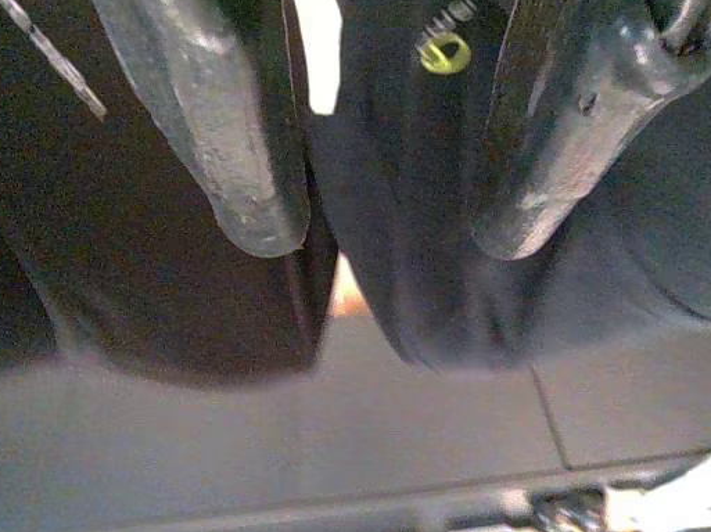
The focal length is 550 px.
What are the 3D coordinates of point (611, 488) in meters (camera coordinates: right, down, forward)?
(0.388, 0.337, 0.802)

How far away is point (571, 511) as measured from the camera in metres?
0.806

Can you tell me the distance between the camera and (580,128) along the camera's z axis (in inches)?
2.50

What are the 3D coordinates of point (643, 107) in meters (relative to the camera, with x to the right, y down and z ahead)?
(0.032, -0.018, 0.059)

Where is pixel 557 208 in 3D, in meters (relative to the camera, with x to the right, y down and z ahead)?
(0.029, -0.008, 0.078)

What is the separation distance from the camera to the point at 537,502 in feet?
2.677

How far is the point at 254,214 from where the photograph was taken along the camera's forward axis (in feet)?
0.271

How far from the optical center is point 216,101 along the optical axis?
60 millimetres

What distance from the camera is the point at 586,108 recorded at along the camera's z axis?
61mm

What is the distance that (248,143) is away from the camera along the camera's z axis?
0.215ft

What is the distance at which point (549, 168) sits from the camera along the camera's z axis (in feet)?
0.229

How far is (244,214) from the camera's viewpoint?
8.3cm
